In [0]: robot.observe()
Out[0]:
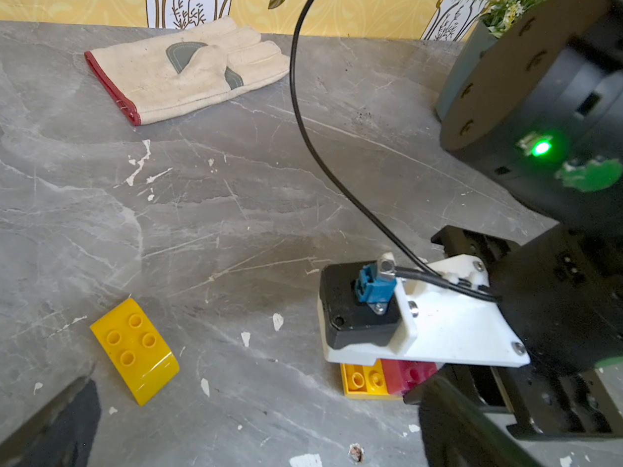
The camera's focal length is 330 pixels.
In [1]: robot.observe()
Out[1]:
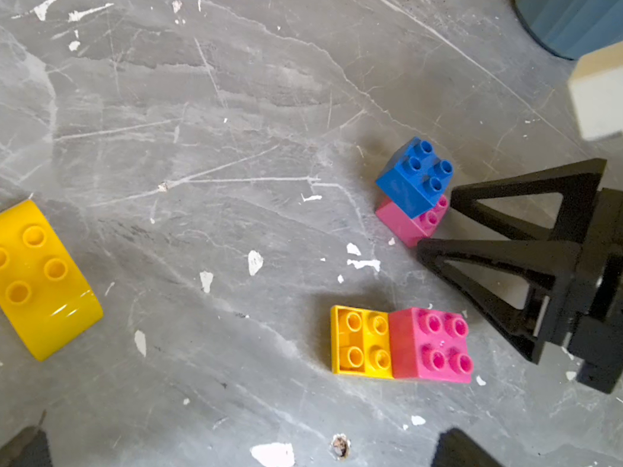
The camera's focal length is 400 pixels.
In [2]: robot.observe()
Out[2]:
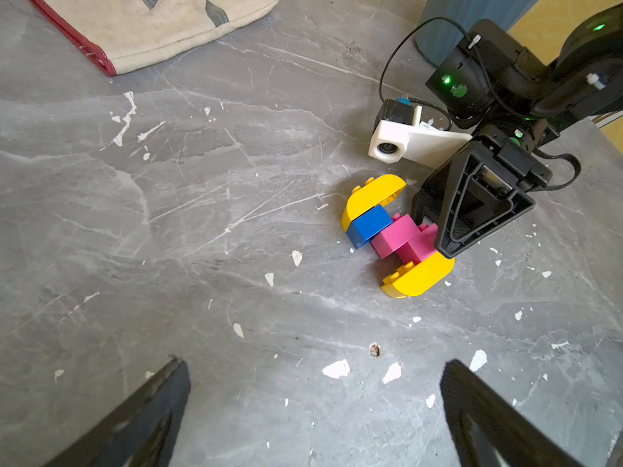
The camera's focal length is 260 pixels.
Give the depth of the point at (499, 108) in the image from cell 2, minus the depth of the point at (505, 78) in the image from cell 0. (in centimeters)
11.5 centimeters
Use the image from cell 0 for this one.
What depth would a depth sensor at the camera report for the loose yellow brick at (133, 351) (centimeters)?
20.8 centimeters
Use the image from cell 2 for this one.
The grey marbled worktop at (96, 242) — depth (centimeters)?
19.3 centimeters
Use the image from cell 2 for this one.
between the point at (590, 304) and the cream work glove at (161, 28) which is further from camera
the point at (590, 304)
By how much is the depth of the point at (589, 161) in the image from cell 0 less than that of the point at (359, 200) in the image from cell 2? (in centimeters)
12.0 centimeters
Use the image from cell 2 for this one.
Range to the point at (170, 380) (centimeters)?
9.2 centimeters
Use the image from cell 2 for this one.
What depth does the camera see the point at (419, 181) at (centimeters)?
31.0 centimeters
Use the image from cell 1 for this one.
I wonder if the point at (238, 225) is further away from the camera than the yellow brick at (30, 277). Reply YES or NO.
YES
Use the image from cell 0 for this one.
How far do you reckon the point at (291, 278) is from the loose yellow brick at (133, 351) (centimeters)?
13.9 centimeters
